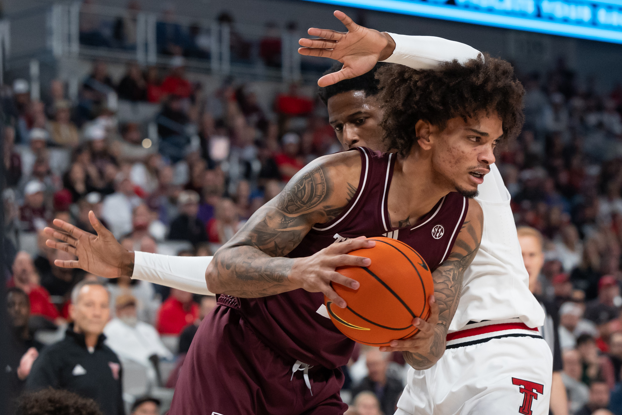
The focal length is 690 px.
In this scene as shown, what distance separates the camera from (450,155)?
264cm

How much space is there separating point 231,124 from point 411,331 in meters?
10.1

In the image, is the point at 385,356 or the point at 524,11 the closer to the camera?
the point at 385,356

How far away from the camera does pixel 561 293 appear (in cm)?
950

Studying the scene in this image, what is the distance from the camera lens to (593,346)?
8.12 meters

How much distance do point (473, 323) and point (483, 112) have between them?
36.1 inches

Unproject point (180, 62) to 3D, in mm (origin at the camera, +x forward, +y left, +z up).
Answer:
(12250, 2320, 2570)

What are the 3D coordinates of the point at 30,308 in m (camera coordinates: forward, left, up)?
(6.16, 2.51, -0.90)

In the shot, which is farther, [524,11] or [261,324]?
[524,11]

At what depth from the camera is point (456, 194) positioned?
2.81 m

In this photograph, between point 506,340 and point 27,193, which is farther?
point 27,193

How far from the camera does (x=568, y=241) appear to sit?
38.3ft

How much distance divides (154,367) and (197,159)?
14.9 feet

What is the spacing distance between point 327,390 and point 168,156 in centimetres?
860

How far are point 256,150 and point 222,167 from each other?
1.22 meters

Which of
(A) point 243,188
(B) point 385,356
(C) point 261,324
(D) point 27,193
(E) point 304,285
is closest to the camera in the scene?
(E) point 304,285

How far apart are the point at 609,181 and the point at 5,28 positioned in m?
11.1

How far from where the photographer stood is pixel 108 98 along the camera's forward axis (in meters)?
11.3

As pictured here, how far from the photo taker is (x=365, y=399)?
20.3 feet

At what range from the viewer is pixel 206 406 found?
2766mm

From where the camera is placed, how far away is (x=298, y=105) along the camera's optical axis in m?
13.4

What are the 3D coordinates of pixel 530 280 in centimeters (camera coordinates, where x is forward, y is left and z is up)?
(474, -151, -50)

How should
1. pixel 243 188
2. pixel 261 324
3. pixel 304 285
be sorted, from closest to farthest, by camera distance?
pixel 304 285
pixel 261 324
pixel 243 188
